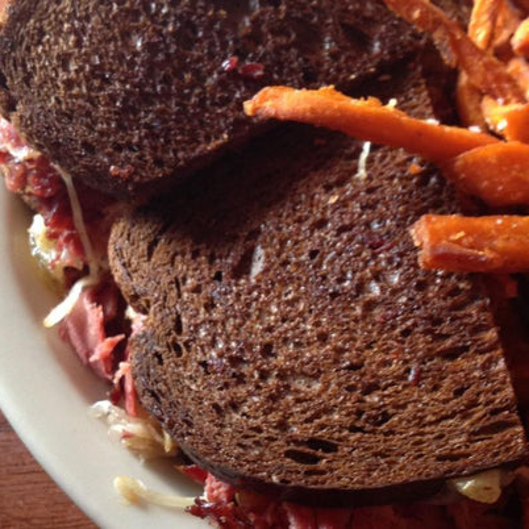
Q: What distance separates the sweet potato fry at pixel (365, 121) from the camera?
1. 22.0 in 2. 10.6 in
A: 2
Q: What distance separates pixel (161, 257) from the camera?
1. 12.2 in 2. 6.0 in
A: 1
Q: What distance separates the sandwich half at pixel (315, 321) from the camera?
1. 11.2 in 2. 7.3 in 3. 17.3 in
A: 1
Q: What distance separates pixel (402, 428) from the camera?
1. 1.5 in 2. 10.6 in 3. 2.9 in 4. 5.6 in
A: 2
